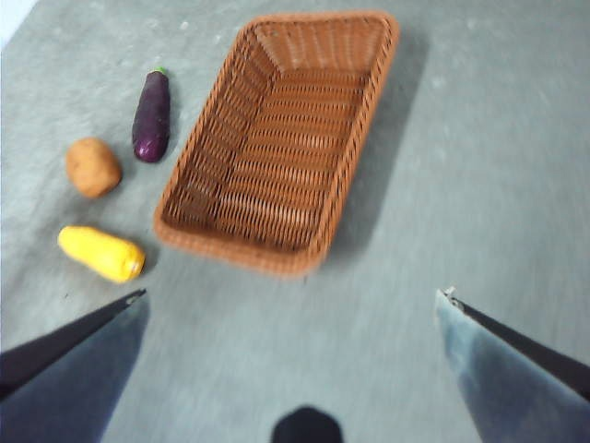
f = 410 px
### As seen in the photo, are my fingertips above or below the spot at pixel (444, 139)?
Below.

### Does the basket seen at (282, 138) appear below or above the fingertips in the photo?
Above.

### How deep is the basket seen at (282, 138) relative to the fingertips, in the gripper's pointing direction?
0.360 m.

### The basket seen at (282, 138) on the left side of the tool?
Yes.

